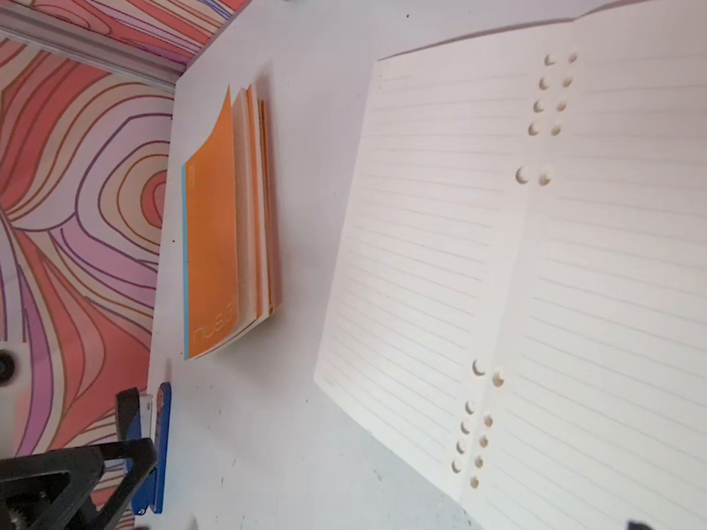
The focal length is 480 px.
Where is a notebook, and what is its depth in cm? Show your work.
Pixel: (232, 284)
Endpoints: (228, 92), (233, 339)
Apparent size = √((233 - 228)² + (339 - 92)²) = 247 px
Real size ≈ 23.2 cm
Distance = focal length · real size / apparent size = 480 · 23.2 / 247 = 45.1 cm
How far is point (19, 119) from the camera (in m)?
0.679
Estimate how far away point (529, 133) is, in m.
0.220
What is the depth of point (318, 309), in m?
0.353
